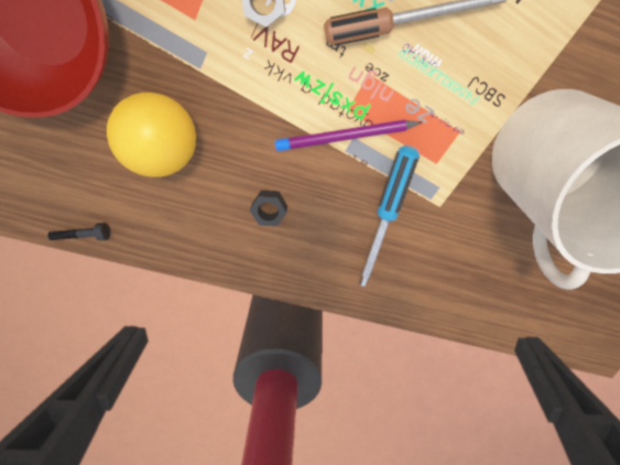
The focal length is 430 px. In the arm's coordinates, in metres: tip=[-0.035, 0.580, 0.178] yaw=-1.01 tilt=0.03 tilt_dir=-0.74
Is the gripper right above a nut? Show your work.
Nut: pixel (249, 2)
Where the gripper would land: (327, 99)
Error right in the picture ≈ -0.051 m
Error up in the picture ≈ 0.062 m
Picture right, in the arm's axes = (cos(yaw), sin(yaw)) = (cos(-1.01), sin(-1.01)) = (0.532, -0.847)
Picture up, in the arm's axes = (-sin(yaw), cos(yaw)) = (0.847, 0.532)
Move = error right × picture right + error up × picture up = -0.051 × (0.532, -0.847) + 0.062 × (0.847, 0.532) = (0.025, 0.076) m
Target = tip + move = (-0.035, 0.580) + (0.025, 0.076) = (-0.010, 0.656) m
Length of the move = √(0.025² + 0.076²) = 0.080 m
Lined up (within 0.02 m)? 0.080 ≥ 0.02, so no
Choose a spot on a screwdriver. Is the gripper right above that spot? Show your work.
Screwdriver: pixel (387, 20)
Where the gripper would land: (327, 99)
Error right in the picture ≈ 0.037 m
Error up in the picture ≈ 0.055 m
Picture right, in the arm's axes = (cos(yaw), sin(yaw)) = (cos(-1.01), sin(-1.01)) = (0.532, -0.847)
Picture up, in the arm's axes = (-sin(yaw), cos(yaw)) = (0.847, 0.532)
Move = error right × picture right + error up × picture up = 0.037 × (0.532, -0.847) + 0.055 × (0.847, 0.532) = (0.066, -0.002) m
Target = tip + move = (-0.035, 0.580) + (0.066, -0.002) = (0.031, 0.578) m
Length of the move = √(0.066² + (-0.002)²) = 0.066 m
Lined up (within 0.02 m)? 0.066 ≥ 0.02, so no
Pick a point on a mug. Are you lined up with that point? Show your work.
Mug: pixel (608, 195)
Where the gripper would land: (327, 99)
Error right in the picture ≈ 0.209 m
Error up in the picture ≈ -0.058 m
Picture right, in the arm's axes = (cos(yaw), sin(yaw)) = (cos(-1.01), sin(-1.01)) = (0.532, -0.847)
Picture up, in the arm's axes = (-sin(yaw), cos(yaw)) = (0.847, 0.532)
Move = error right × picture right + error up × picture up = 0.209 × (0.532, -0.847) + (-0.058) × (0.847, 0.532) = (0.062, -0.208) m
Target = tip + move = (-0.035, 0.580) + (0.062, -0.208) = (0.027, 0.372) m
Length of the move = √(0.062² + (-0.208)²) = 0.217 m
Lined up (within 0.02 m)? 0.217 ≥ 0.02, so no
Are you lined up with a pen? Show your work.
Pen: pixel (345, 134)
Where the gripper would land: (327, 99)
Error right in the picture ≈ 0.013 m
Error up in the picture ≈ -0.022 m
Picture right, in the arm's axes = (cos(yaw), sin(yaw)) = (cos(-1.01), sin(-1.01)) = (0.532, -0.847)
Picture up, in the arm's axes = (-sin(yaw), cos(yaw)) = (0.847, 0.532)
Move = error right × picture right + error up × picture up = 0.013 × (0.532, -0.847) + (-0.022) × (0.847, 0.532) = (-0.012, -0.023) m
Target = tip + move = (-0.035, 0.580) + (-0.012, -0.023) = (-0.047, 0.557) m
Length of the move = √((-0.012)² + (-0.023)²) = 0.026 m
Lined up (within 0.02 m)? 0.026 ≥ 0.02, so no
